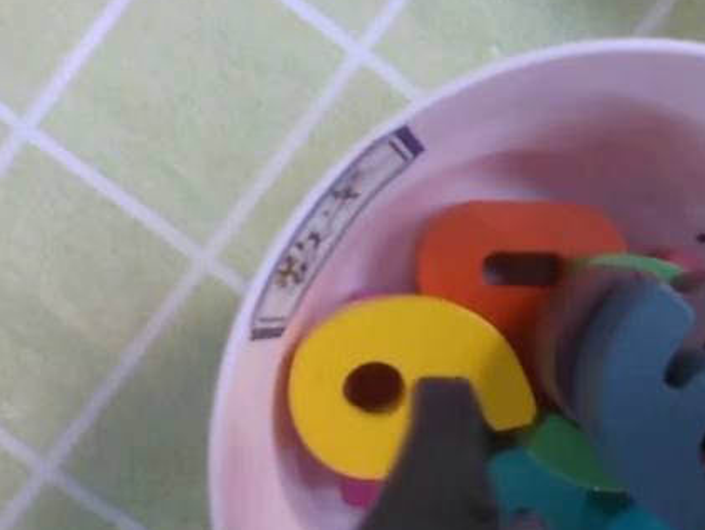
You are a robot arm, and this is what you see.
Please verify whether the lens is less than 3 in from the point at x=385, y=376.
no

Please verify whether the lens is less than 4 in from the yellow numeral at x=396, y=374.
no

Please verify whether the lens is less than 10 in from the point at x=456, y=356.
yes

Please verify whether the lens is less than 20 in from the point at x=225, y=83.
yes

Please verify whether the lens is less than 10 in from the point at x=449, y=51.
yes

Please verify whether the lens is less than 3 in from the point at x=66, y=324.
no

